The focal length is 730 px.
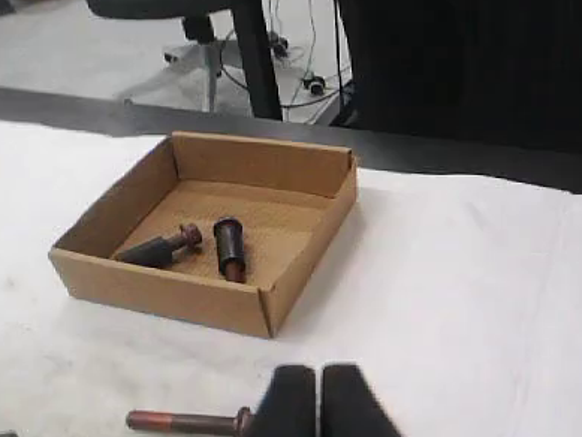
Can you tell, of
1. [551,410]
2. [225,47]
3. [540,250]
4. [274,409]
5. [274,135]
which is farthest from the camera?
[225,47]

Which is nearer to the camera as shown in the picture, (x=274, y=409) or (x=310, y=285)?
(x=274, y=409)

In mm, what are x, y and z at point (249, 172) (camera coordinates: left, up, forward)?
(32, 35, 561)

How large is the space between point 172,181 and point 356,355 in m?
0.237

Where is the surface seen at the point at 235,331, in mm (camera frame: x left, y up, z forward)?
(33, -68, 440)

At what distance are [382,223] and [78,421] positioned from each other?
231 mm

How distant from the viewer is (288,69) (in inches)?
89.87

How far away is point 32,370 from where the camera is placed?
0.442 meters

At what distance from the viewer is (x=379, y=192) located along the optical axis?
0.536 meters

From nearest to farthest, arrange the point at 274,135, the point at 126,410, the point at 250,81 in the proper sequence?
1. the point at 126,410
2. the point at 274,135
3. the point at 250,81

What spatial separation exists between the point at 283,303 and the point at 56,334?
0.478ft

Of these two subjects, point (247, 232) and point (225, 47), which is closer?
point (247, 232)

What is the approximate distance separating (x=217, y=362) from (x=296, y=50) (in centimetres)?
206.4

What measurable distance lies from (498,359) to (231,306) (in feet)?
0.501

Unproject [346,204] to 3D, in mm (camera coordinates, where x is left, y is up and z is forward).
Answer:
(-39, 10, 509)

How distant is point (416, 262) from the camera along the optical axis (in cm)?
46.8

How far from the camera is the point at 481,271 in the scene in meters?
0.452

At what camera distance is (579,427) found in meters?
0.355

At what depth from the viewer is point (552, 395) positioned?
1.220ft

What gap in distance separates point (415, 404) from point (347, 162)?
0.195 meters

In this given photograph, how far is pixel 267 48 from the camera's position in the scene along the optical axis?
61.98 inches

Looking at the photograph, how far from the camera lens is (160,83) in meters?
2.389

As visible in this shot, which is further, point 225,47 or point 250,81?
point 225,47
